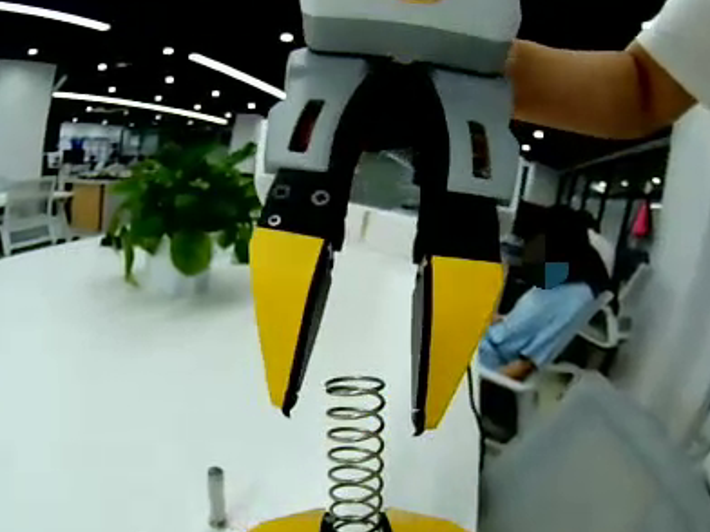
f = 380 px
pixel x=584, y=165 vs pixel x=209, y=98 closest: Pixel x=584, y=165.
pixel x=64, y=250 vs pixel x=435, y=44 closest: Pixel x=435, y=44.
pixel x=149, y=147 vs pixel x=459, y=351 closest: Pixel x=459, y=351.
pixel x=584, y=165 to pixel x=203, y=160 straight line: 595.0 centimetres.
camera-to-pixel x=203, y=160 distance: 63.6 centimetres.
